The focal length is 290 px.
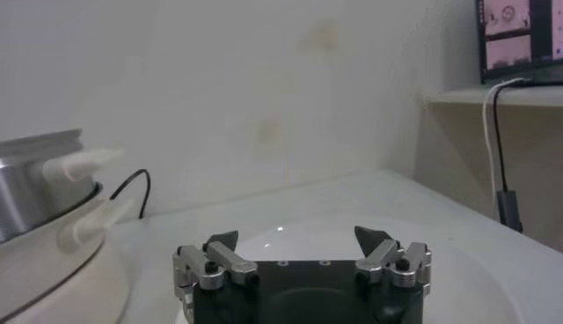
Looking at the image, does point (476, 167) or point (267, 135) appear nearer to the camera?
point (267, 135)

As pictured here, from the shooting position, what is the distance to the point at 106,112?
59.6cm

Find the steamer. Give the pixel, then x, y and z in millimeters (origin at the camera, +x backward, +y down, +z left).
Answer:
(35, 185), at (-245, 15, 213)

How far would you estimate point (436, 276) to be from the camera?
1.011ft

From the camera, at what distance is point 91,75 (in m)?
0.574

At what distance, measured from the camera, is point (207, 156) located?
2.093ft

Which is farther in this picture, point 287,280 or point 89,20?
point 89,20

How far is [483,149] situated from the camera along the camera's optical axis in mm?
720

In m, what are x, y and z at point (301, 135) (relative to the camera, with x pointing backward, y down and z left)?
(-0.653, -0.072, -0.039)

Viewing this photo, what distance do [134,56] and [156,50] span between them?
0.045 metres

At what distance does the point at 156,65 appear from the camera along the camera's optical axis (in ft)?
1.916

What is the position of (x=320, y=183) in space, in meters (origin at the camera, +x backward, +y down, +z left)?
(-0.669, 0.037, -0.085)

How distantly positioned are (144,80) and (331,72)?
390 mm

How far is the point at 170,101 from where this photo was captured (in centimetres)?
60.3

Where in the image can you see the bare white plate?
(457,264)

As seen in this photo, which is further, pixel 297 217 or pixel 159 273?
pixel 297 217

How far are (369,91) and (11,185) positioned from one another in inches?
24.22

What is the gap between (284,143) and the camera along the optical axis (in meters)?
0.653

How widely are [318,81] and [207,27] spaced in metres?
0.252
